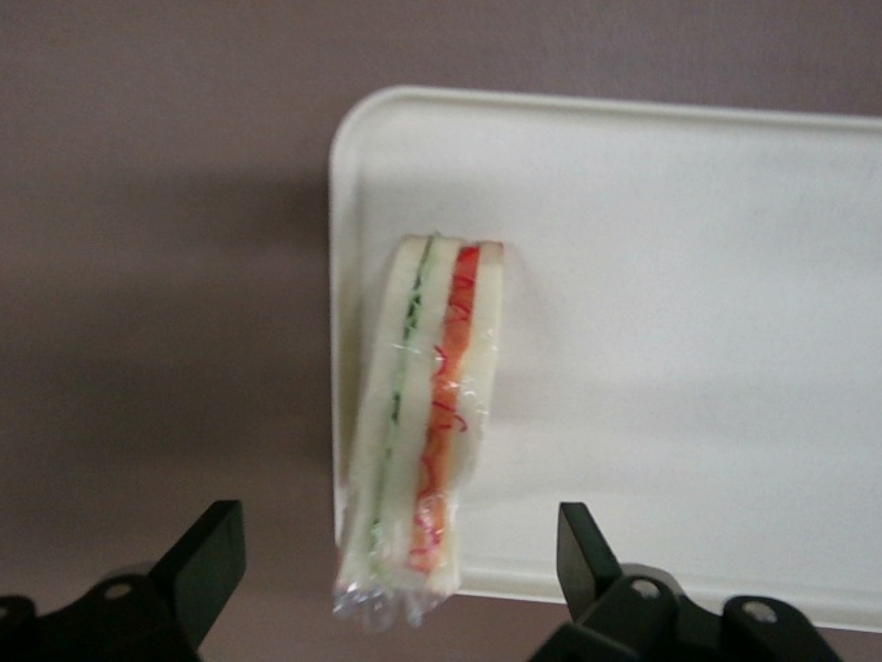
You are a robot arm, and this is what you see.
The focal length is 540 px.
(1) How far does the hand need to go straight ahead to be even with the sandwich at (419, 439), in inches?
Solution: 1.5 inches.
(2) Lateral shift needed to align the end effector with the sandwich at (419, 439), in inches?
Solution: Right 0.1 inches.
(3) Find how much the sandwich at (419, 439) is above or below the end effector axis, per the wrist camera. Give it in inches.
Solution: Up 0.3 inches.
